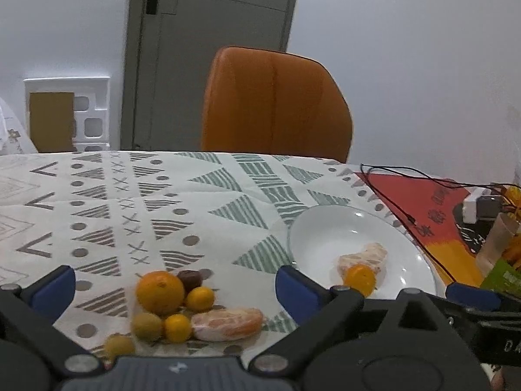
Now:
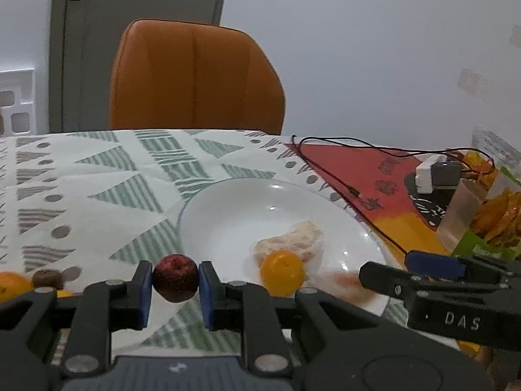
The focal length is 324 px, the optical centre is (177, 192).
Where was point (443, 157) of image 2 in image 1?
[488, 191]
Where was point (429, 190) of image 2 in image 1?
[473, 220]
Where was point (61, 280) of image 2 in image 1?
[200, 279]
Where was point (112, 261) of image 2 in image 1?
[236, 266]
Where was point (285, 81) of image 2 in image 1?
[350, 106]
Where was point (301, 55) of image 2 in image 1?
[366, 83]
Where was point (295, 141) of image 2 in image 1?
[363, 170]
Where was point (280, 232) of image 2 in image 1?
[356, 250]
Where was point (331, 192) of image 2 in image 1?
[394, 219]
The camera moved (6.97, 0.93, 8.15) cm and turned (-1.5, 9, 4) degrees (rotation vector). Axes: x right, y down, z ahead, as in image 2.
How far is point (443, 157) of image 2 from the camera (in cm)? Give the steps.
In image 1: (488, 191)
Lens distortion: too large to triangulate
Estimated depth: about 49.5 cm
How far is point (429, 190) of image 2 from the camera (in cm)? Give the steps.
In image 1: (473, 220)
Lens distortion: too large to triangulate
Estimated depth: about 48.9 cm
